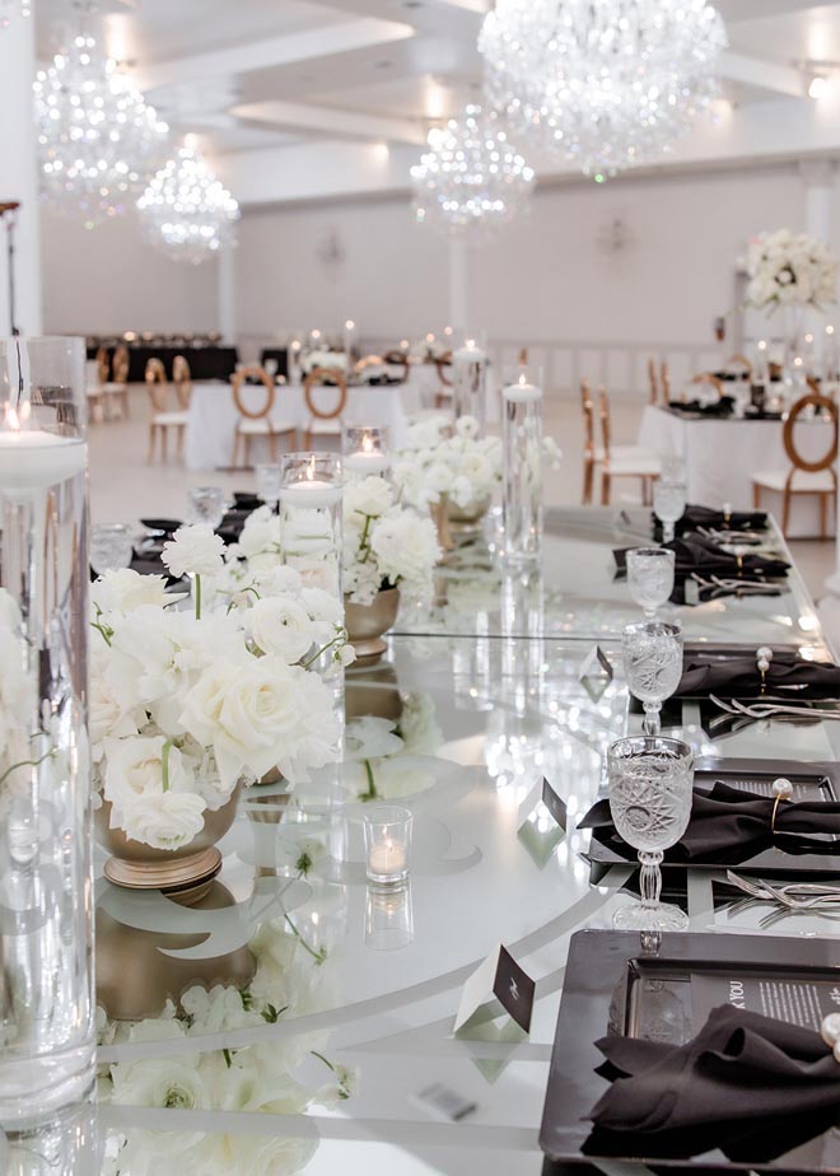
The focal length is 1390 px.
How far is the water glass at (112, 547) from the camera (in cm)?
289.1
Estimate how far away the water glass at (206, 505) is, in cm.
336.3
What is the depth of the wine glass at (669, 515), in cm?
356.4
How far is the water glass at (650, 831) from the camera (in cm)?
135.6
